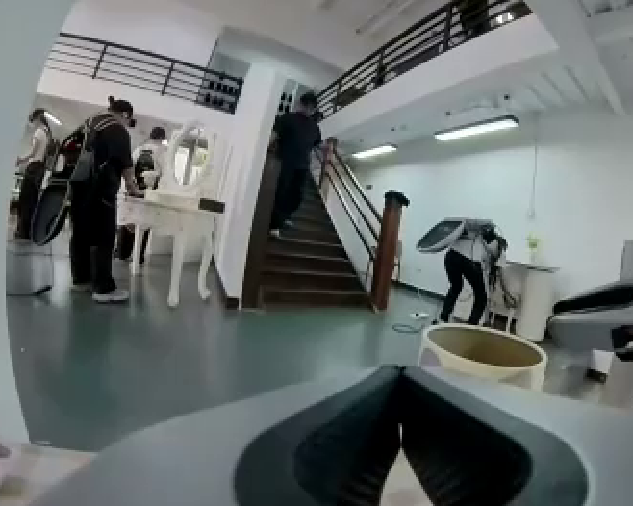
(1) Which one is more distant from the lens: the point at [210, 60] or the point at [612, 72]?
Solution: The point at [210, 60].
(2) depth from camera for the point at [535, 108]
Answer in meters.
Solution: 2.47 metres.
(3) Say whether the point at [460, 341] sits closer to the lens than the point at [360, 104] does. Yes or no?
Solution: Yes.
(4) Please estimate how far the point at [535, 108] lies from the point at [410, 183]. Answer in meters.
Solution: 2.18 metres.
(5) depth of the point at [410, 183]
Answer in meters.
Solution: 4.31 metres.
